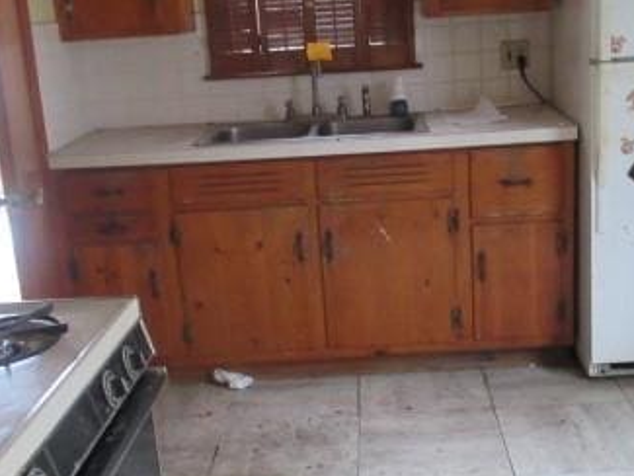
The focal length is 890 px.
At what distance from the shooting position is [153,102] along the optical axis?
3657mm

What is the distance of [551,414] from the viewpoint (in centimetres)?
288

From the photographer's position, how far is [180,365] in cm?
334

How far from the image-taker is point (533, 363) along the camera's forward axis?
3282 mm

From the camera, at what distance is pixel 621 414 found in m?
2.83

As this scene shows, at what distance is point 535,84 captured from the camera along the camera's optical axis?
3.55 m

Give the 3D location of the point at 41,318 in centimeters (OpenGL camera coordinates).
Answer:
(-45, -13, -147)

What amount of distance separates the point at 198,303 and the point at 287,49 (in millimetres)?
1084

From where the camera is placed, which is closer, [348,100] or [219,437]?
[219,437]

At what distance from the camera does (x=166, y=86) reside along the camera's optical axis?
3648 mm

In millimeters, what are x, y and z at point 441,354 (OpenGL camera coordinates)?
(475, -441, -3359)

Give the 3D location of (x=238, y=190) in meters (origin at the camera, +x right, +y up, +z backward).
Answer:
(-0.27, 0.17, -3.15)

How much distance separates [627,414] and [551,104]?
129 cm

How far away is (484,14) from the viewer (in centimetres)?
337

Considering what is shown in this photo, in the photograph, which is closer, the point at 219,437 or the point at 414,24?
the point at 219,437

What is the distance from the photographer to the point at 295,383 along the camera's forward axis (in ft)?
10.9

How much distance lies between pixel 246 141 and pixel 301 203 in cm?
40

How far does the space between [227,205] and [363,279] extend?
554mm

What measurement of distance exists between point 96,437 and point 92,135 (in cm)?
245

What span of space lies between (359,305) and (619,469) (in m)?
1.09
